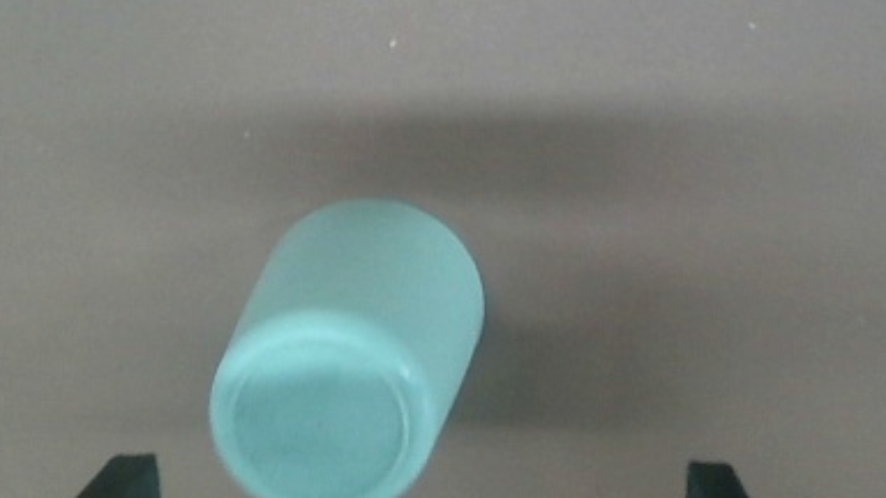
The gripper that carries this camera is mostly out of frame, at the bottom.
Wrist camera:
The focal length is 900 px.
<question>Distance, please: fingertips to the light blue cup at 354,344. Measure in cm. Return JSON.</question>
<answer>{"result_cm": 5.3}</answer>
